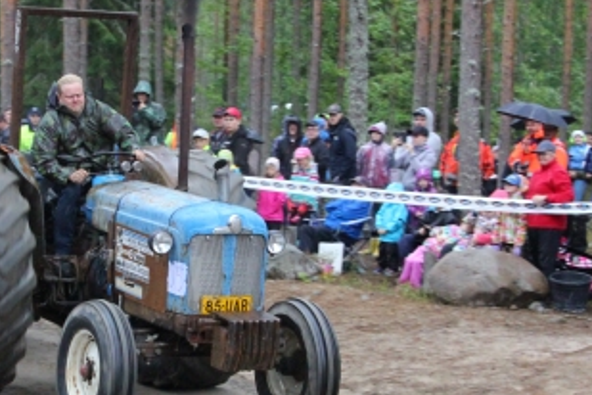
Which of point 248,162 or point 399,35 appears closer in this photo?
point 248,162

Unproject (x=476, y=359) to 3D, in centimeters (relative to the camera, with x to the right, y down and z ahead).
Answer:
(135, 122, 1000)

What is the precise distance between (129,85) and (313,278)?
5.19 metres

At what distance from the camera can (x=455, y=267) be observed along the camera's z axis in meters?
12.6

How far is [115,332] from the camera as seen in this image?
23.4 ft

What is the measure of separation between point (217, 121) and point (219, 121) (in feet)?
0.47

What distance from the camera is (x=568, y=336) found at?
1079 centimetres

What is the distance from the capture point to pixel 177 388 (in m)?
8.86

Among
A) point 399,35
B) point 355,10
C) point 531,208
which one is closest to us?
point 531,208

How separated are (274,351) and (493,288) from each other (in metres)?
5.29

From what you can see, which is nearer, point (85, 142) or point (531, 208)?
point (85, 142)

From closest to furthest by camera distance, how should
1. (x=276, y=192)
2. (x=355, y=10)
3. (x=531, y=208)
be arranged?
(x=531, y=208)
(x=276, y=192)
(x=355, y=10)

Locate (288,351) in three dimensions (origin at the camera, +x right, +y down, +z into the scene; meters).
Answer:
(-0.05, 0.90, 7.74)

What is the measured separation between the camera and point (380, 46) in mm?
36175

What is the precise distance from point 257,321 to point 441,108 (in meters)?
34.0

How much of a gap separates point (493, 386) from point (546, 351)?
1.06 metres

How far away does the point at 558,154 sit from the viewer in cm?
1307

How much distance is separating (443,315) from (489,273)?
3.02 ft

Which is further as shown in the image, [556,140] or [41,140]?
[556,140]

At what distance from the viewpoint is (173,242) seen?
741 cm

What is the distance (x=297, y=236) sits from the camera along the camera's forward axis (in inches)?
642

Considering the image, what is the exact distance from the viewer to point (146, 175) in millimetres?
8768

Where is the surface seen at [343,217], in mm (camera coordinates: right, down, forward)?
(577, 245, 16079)
